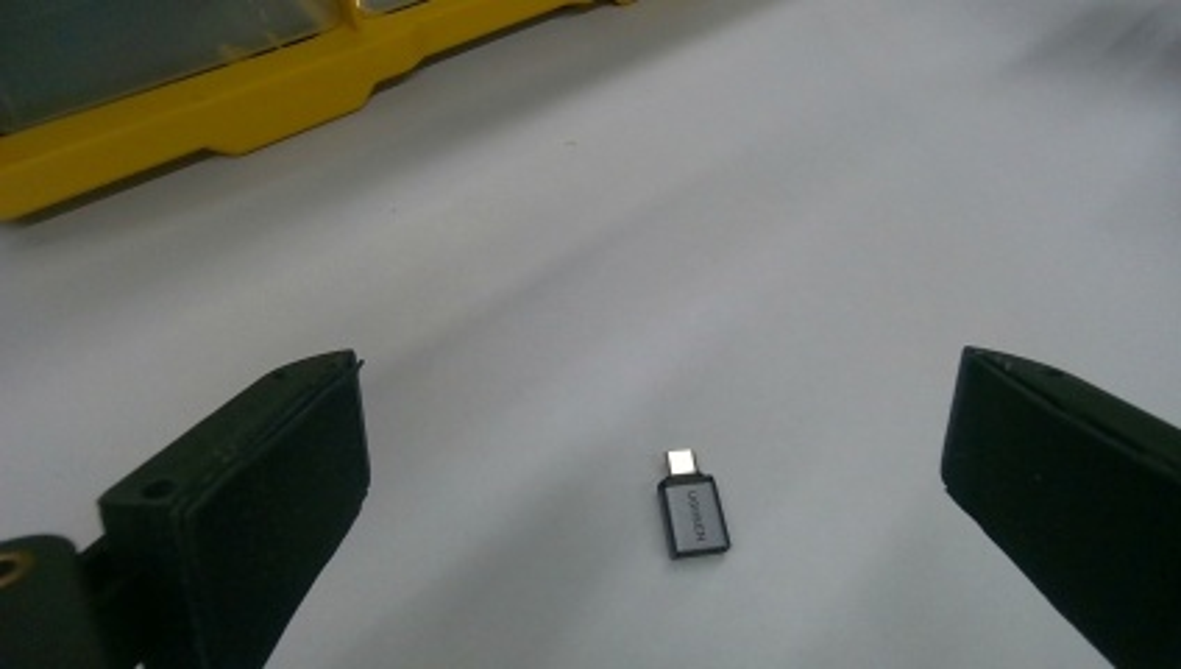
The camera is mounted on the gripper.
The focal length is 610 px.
From the lens, the small grey USB adapter at pixel column 692, row 503 is about 15 centimetres away.
In real life, the small grey USB adapter at pixel column 692, row 503 is about 3 centimetres long.
